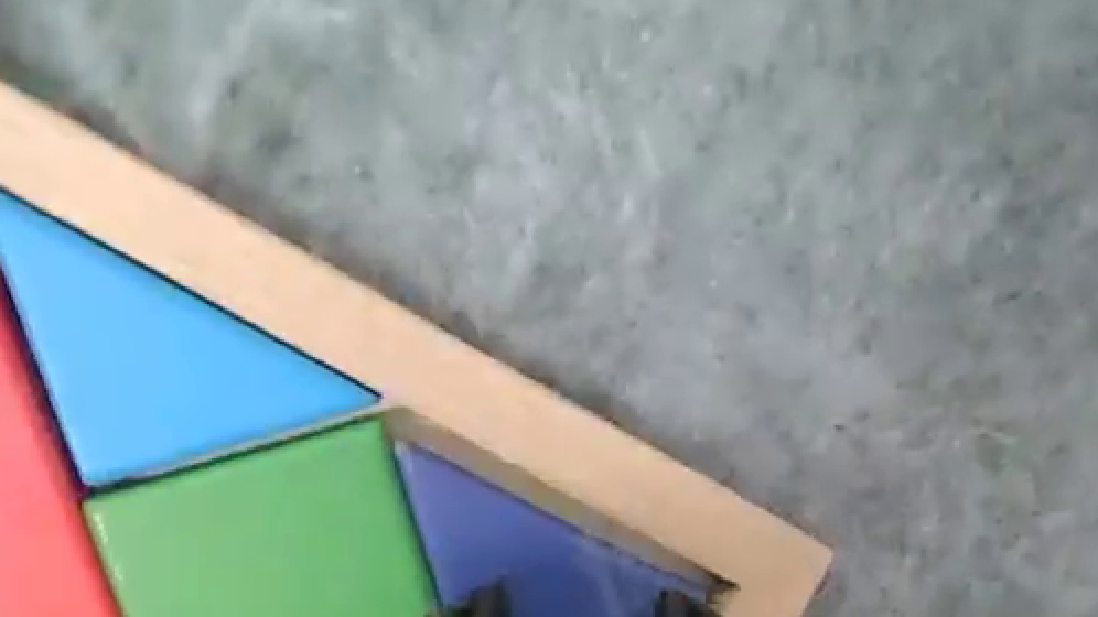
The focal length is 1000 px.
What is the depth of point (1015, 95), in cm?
13.3
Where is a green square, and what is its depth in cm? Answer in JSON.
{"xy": [267, 567], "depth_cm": 12.1}
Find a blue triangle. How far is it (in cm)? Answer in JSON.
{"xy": [159, 384], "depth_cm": 11.5}
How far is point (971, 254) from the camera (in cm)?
13.6
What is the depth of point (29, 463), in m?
0.114
